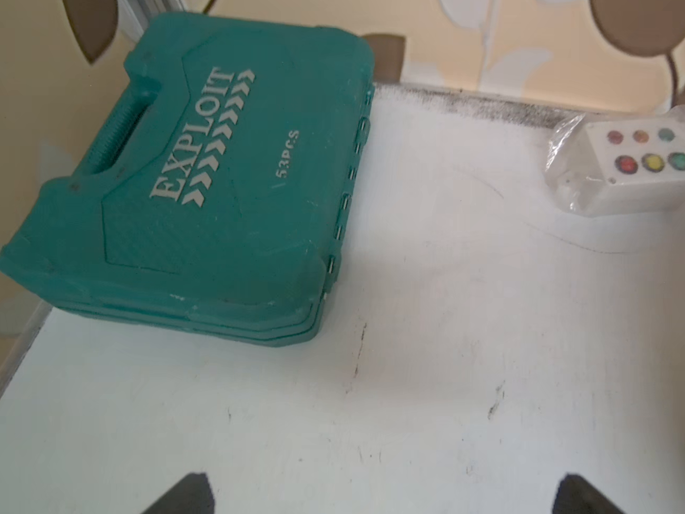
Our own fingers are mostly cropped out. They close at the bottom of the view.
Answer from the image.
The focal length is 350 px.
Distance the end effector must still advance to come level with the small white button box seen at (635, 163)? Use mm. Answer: 214mm.
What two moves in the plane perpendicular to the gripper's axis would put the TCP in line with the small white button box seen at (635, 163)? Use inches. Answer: 7.4in right, 1.9in up.
